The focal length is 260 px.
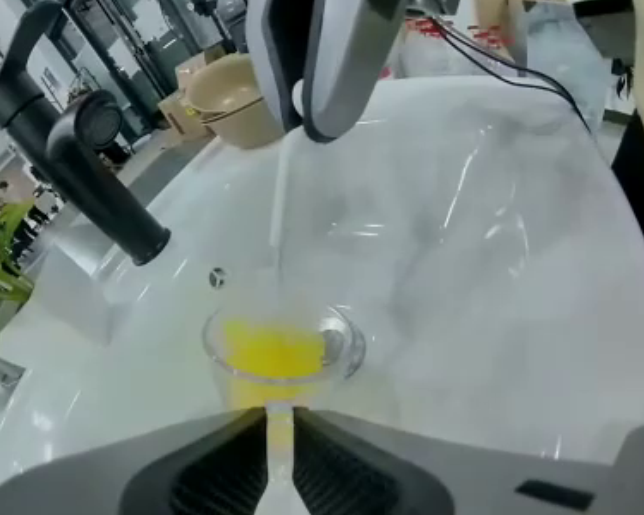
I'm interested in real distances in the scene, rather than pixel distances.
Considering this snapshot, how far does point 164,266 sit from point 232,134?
0.157 metres

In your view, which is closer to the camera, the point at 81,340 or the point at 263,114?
the point at 81,340

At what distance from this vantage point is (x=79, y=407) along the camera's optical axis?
114 millimetres

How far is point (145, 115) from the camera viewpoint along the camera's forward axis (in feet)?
9.507

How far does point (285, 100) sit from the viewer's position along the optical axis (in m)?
0.118

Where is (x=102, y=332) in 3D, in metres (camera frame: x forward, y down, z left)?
(0.137, 0.051, 0.152)

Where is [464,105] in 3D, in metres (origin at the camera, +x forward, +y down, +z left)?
(0.236, -0.152, -0.146)

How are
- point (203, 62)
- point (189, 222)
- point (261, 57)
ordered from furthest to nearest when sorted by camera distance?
point (203, 62) → point (189, 222) → point (261, 57)

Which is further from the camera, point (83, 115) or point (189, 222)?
point (189, 222)

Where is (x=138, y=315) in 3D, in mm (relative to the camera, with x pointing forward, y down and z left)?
(160, 42, 136)

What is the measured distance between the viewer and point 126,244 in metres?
0.176

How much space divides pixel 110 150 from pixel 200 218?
13.124ft

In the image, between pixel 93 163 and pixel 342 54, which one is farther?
pixel 93 163

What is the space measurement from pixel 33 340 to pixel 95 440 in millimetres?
76

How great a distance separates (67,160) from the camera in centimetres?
12.1

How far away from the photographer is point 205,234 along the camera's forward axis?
0.209m

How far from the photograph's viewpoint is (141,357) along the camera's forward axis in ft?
0.461

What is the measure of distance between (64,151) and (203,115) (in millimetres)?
147

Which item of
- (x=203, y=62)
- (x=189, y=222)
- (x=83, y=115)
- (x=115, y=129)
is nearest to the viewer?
(x=83, y=115)

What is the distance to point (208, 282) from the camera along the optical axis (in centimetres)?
19.3

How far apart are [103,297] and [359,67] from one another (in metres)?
0.231

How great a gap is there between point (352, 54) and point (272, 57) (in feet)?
0.165

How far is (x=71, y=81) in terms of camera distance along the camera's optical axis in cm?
252.1
